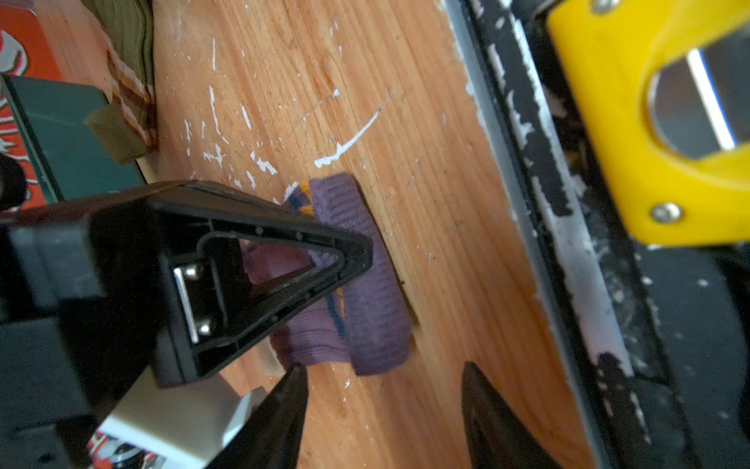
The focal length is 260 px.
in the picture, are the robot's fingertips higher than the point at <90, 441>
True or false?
true
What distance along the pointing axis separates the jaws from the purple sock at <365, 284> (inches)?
1.5
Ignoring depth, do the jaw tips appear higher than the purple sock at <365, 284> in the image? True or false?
false
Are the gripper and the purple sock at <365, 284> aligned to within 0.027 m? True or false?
true
